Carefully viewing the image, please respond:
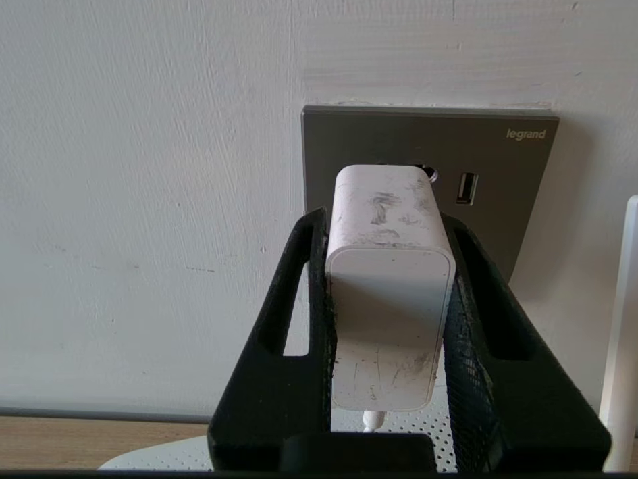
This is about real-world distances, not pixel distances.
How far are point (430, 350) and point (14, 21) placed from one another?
17.4cm

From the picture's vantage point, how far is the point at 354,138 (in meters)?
0.155

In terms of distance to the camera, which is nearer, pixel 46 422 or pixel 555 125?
pixel 555 125

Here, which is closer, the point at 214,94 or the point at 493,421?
the point at 493,421

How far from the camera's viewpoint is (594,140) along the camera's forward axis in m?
0.155

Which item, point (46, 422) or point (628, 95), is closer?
point (628, 95)

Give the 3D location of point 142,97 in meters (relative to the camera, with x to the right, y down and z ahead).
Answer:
(-0.064, -0.051, 0.164)

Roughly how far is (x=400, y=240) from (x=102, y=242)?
0.157 metres

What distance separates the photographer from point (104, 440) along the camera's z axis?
25.9cm

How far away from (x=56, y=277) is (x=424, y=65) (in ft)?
0.630

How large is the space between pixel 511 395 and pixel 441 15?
0.119 meters

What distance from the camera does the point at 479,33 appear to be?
14.0cm

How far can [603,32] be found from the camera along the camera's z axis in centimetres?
13.6

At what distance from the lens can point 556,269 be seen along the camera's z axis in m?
0.186

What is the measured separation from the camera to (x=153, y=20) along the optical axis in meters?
0.149

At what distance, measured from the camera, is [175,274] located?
0.209 metres

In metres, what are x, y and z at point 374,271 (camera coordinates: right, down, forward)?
(0.012, 0.007, 0.097)

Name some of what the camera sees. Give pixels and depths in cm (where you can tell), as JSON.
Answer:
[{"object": "dark grey wall socket", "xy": [497, 171], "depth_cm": 15.7}, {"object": "adapter", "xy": [391, 285], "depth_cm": 9.9}, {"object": "router antenna", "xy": [632, 313]}]
